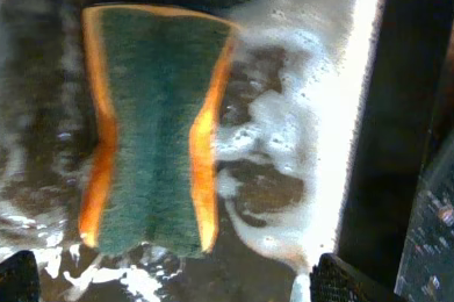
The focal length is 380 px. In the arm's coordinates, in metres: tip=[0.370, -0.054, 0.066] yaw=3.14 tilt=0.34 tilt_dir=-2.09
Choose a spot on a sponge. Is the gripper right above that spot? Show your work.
Sponge: pixel (158, 47)
Spot straight below the gripper: (153, 215)
Error right in the image ≈ 0.002 m
Error up in the image ≈ 0.058 m
Image right, in the arm's axes = (cos(yaw), sin(yaw)) = (cos(3.14), sin(3.14)) = (-1.000, 0.002)
Image up, in the arm's axes = (-sin(yaw), cos(yaw)) = (-0.002, -1.000)
Move = error right * image right + error up * image up = 0.002 * (-1.000, 0.002) + 0.058 * (-0.002, -1.000) = (-0.002, -0.058) m
Goal = tip + move = (0.370, -0.054) + (-0.002, -0.058) = (0.368, -0.112) m
Length of the move = sqrt((-0.002)^2 + (-0.058)^2) = 0.058 m
Lined up (within 0.02 m)? 0.058 >= 0.02, so no
